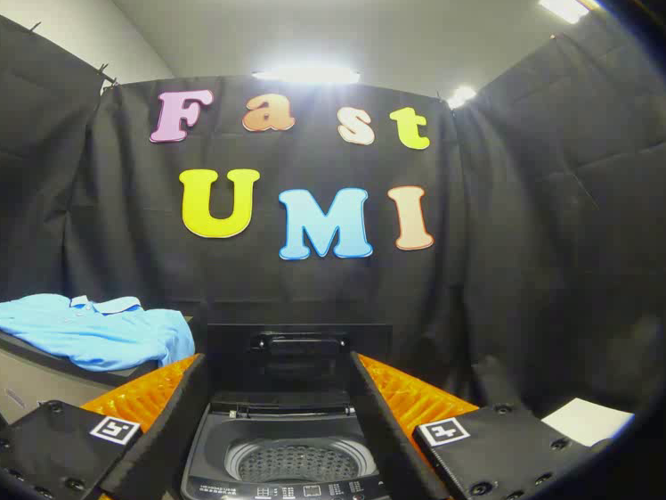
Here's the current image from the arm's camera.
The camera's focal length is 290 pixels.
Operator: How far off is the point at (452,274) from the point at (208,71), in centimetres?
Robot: 269.4
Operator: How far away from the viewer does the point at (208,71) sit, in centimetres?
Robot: 202.0
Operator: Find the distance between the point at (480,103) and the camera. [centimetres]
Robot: 115.2
